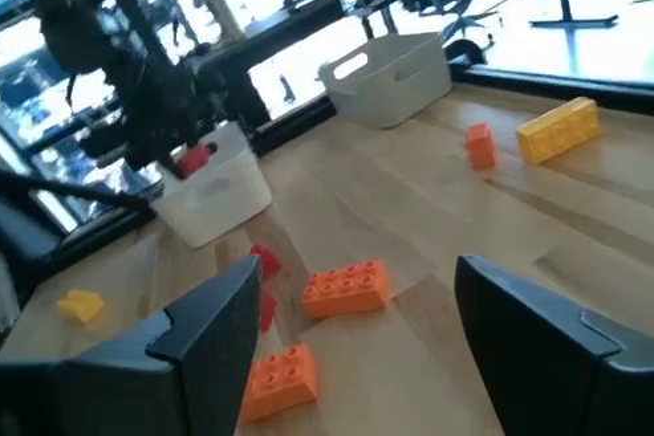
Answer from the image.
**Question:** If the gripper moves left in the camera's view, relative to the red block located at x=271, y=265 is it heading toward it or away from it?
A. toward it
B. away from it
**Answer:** A. toward it

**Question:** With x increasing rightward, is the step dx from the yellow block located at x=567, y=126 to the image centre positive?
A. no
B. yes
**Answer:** A. no

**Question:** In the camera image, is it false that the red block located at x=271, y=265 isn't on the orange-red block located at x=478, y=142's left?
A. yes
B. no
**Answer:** A. yes

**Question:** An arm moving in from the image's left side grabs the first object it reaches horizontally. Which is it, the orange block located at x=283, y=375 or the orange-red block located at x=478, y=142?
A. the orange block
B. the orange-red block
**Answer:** A. the orange block

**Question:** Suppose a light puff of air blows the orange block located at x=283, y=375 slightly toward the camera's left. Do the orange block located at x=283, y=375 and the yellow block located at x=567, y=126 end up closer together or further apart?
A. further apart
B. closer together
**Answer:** A. further apart

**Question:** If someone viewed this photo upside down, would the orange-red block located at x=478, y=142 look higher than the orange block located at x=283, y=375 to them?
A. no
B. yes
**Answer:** A. no

